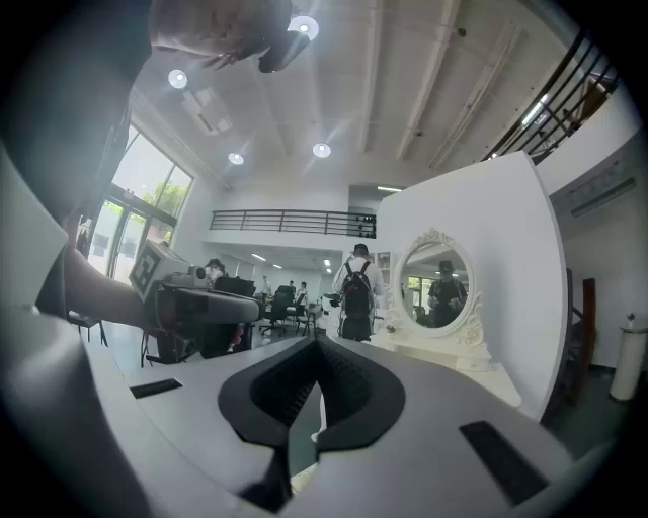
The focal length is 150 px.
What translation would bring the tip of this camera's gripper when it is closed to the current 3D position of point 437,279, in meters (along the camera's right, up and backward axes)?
(0.828, -0.099, -0.828)

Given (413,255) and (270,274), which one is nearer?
(413,255)

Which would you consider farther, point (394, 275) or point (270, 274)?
point (270, 274)

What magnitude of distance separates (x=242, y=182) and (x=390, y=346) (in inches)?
246.26

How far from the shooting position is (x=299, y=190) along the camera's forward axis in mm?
4682

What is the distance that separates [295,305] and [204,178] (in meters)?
5.106

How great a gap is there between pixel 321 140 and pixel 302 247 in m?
3.373

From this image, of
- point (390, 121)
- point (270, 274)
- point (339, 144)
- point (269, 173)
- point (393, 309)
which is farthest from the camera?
point (270, 274)

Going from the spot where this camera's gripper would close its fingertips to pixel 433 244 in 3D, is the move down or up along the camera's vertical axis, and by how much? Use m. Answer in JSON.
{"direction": "up", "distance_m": 0.152}

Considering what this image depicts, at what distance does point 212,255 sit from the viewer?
4850 mm

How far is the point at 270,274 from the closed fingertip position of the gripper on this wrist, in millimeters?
6089

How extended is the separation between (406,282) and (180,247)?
5.526 metres

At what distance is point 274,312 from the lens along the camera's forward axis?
11.127ft

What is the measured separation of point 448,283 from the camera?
867mm

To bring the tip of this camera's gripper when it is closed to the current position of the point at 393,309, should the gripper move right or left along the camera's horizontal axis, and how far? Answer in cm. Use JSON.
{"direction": "right", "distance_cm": 51.8}

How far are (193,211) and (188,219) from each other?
0.296 m

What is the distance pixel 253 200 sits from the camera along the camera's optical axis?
15.446ft

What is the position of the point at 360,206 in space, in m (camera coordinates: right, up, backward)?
(1.247, 1.683, -4.762)

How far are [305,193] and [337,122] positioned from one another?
7.658 ft

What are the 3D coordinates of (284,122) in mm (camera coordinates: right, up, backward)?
(-1092, 3836, -3415)

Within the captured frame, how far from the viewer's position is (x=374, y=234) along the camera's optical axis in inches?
168.65

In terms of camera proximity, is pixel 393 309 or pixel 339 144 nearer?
pixel 393 309

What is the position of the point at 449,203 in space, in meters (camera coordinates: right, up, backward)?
(1.311, 0.567, -1.272)

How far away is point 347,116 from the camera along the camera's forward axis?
3291 millimetres

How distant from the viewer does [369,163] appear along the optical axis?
15.409 feet

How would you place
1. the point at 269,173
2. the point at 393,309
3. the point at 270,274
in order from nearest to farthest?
the point at 393,309 → the point at 269,173 → the point at 270,274

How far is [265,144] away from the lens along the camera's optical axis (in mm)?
3930
